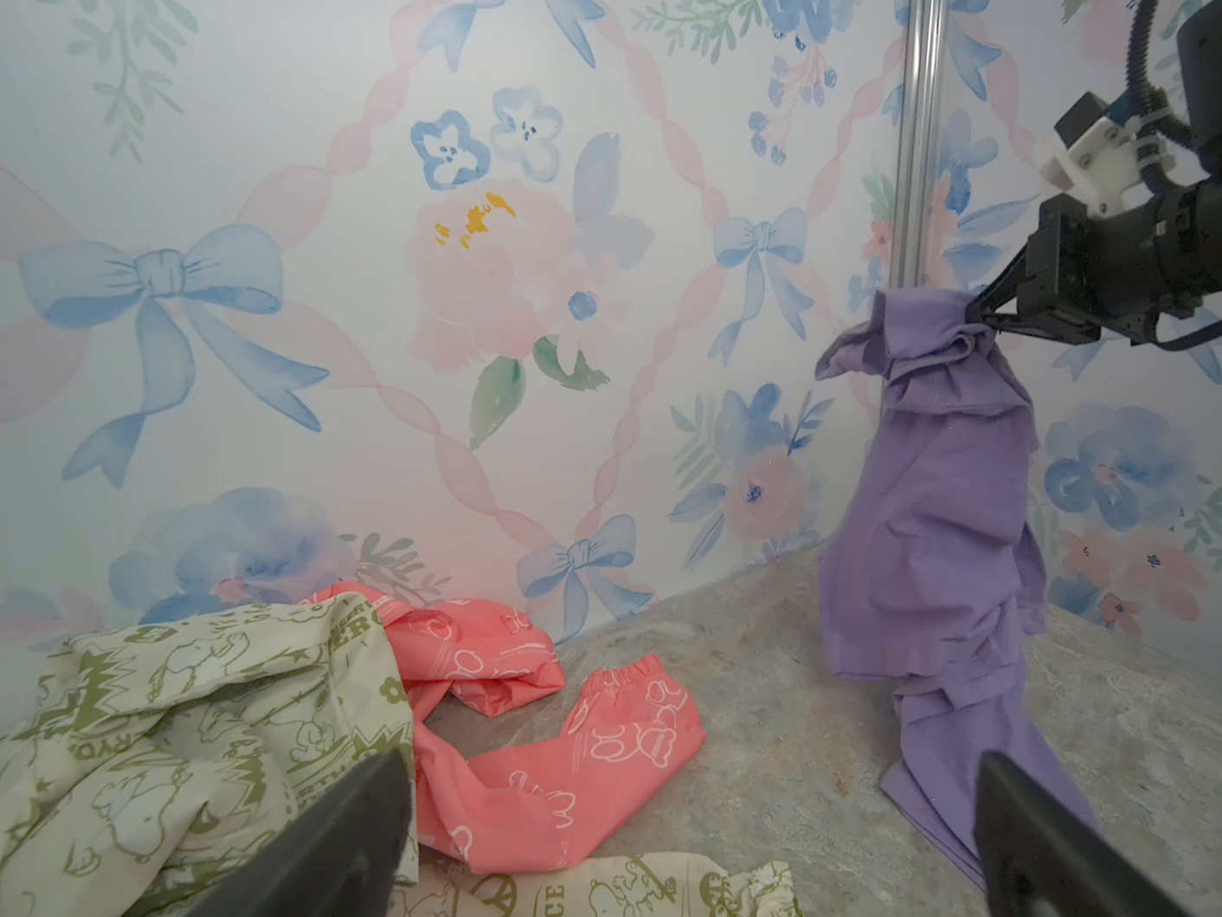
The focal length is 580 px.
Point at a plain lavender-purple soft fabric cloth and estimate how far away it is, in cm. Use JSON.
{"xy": [933, 571], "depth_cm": 42.7}
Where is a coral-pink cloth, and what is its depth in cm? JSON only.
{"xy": [517, 810], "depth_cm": 37.8}
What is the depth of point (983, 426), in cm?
42.3
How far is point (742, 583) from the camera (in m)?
0.725
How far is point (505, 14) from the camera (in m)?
0.501
